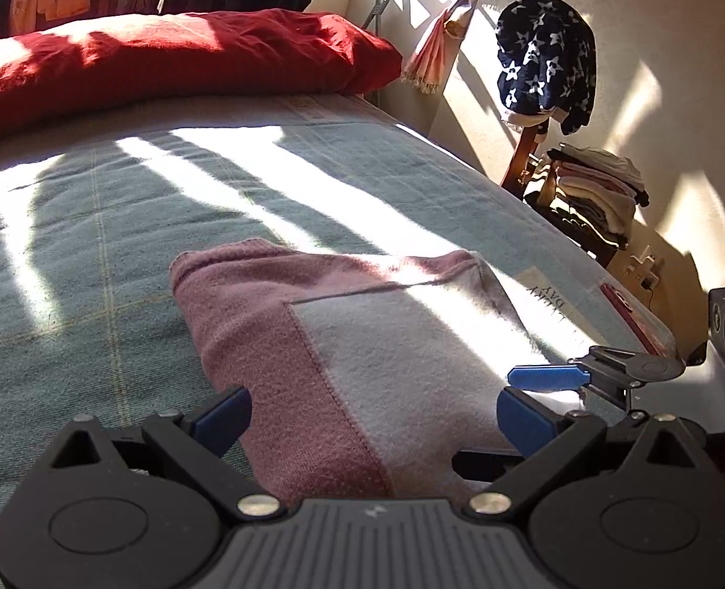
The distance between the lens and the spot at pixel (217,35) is 0.610 m.
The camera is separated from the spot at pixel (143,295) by 0.262 m.
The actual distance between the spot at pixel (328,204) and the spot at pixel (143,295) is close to 0.229 m.
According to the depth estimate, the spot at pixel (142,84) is 0.519 m from the camera.
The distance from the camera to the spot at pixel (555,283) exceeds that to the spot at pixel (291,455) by 0.270 m.
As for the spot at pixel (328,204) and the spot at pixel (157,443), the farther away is the spot at pixel (328,204).
